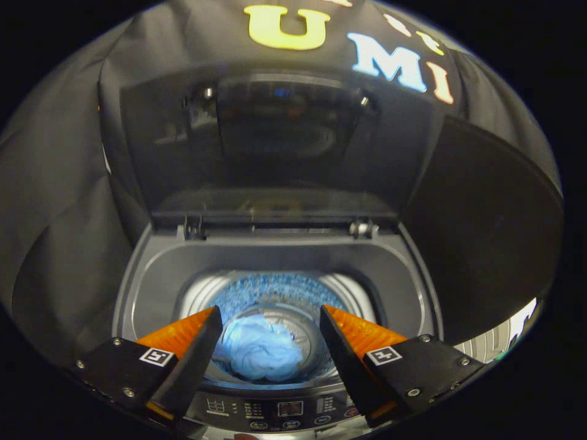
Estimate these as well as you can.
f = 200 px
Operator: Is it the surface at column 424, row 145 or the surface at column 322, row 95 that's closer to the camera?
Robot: the surface at column 322, row 95
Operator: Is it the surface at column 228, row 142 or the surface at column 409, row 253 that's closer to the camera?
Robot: the surface at column 228, row 142
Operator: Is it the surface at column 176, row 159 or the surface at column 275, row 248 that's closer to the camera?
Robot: the surface at column 176, row 159
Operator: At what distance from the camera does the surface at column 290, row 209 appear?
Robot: approximately 245 millimeters
